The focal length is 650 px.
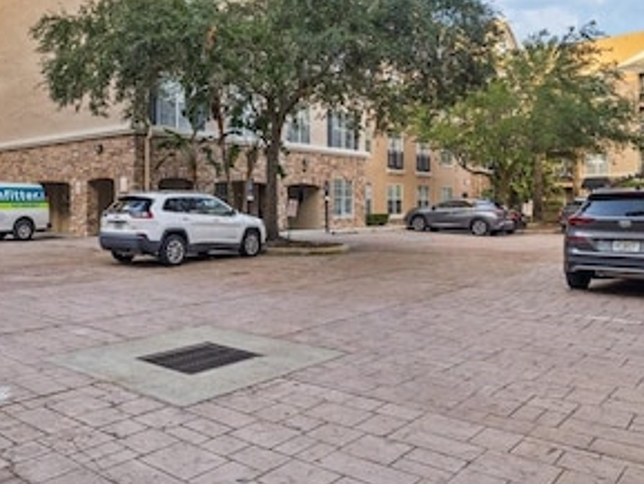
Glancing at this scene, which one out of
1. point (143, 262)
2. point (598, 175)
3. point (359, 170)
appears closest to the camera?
point (143, 262)

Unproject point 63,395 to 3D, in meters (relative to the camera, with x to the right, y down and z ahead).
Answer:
(-1.96, 1.16, 4.73)

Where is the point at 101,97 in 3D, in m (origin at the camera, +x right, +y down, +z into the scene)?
(-6.21, -4.08, 17.38)

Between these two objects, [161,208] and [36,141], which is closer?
[161,208]

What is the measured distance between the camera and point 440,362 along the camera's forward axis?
6240 millimetres

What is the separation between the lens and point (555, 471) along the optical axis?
3903 mm

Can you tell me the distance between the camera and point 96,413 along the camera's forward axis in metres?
4.39

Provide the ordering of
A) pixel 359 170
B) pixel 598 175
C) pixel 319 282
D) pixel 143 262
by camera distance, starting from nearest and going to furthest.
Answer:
pixel 319 282, pixel 143 262, pixel 359 170, pixel 598 175

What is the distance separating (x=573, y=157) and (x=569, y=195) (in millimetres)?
18894

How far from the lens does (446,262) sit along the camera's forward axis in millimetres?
16241

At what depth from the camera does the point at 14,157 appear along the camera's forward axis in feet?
84.7

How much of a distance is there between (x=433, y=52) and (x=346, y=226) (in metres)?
16.8

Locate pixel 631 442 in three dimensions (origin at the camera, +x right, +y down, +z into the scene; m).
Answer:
(1.85, 1.22, 4.44)

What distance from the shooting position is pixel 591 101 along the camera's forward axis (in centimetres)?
3426

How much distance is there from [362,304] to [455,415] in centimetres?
472

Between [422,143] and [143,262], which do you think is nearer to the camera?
[143,262]

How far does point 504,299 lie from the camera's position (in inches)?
403

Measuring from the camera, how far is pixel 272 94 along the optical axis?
17.8m

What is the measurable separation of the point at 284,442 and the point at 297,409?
25.7 inches

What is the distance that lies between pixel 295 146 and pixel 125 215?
15.8 meters

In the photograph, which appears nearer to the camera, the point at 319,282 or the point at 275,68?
the point at 319,282

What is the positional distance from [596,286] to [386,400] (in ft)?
27.3

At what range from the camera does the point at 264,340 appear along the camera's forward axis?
690cm
